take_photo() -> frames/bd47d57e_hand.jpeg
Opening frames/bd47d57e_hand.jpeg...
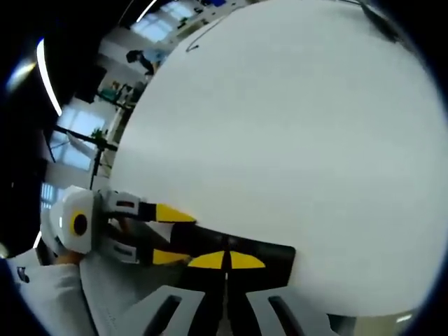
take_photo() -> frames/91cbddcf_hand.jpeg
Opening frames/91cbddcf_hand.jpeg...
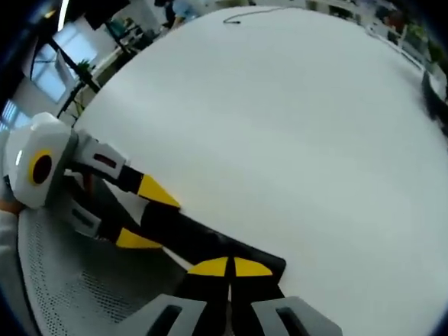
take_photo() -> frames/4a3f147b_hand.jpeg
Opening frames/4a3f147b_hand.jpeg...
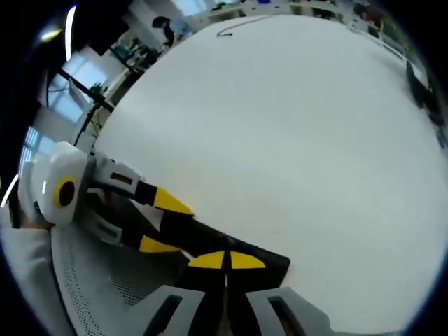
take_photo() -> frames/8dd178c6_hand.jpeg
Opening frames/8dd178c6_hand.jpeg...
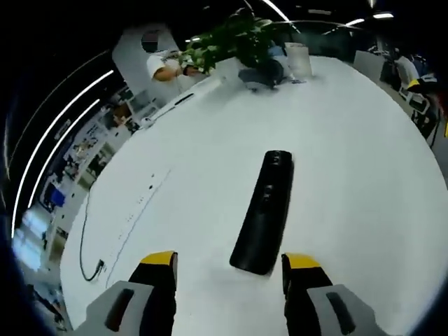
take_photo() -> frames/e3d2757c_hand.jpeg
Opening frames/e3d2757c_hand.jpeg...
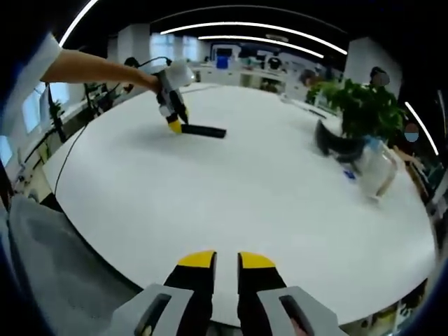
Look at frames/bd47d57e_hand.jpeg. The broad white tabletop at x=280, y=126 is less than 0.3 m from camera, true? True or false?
true
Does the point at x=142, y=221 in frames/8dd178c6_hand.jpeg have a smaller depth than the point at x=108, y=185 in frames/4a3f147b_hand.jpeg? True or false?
false
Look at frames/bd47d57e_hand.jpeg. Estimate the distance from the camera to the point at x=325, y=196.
approximately 0.104 m
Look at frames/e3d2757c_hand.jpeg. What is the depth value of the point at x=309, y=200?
approximately 0.254 m
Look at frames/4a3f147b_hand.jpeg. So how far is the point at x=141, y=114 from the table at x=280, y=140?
approximately 0.362 m
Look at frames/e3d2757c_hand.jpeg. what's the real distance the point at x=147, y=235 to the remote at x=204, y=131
approximately 0.295 m
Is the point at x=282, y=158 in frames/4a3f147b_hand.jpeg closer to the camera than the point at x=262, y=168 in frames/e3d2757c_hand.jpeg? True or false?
true
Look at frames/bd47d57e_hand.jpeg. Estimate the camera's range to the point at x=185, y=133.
approximately 0.241 m
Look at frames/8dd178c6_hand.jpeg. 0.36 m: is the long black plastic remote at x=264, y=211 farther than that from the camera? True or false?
false
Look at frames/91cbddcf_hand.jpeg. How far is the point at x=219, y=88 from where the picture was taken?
approximately 0.232 m
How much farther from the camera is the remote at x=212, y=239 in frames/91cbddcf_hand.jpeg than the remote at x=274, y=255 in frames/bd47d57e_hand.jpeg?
0.029 m
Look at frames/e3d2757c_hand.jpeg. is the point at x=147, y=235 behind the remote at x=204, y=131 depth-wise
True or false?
false
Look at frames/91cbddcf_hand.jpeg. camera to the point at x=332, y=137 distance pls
approximately 0.151 m
